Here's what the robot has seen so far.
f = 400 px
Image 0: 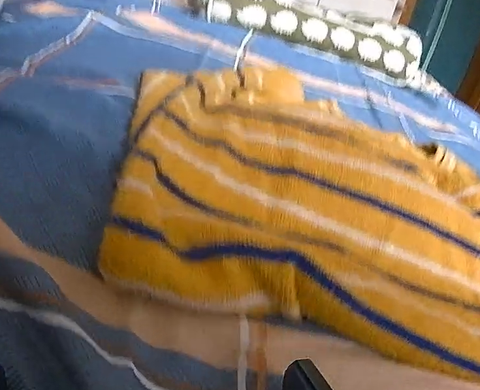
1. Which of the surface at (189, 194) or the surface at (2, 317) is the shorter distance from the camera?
surface at (2, 317)
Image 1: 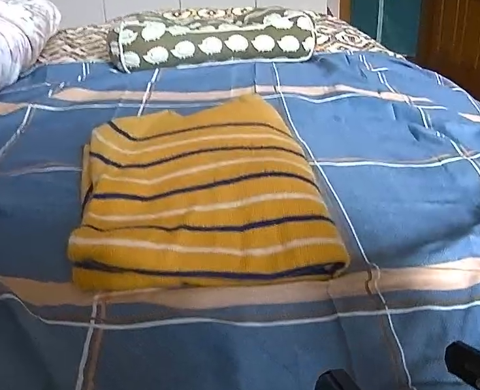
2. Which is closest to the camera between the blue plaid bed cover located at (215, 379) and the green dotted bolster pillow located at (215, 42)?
blue plaid bed cover
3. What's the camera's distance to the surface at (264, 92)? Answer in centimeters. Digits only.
64.2
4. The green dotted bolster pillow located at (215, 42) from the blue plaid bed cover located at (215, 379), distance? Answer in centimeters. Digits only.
67.3
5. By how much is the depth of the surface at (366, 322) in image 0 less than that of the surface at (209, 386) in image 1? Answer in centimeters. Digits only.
7.0
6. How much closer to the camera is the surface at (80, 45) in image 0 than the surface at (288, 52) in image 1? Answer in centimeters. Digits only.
43.1
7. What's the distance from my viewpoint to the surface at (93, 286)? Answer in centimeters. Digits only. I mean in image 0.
13.5
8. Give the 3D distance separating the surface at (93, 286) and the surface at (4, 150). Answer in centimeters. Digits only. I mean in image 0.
10.3
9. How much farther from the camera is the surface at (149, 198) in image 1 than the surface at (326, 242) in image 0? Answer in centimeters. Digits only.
14.6
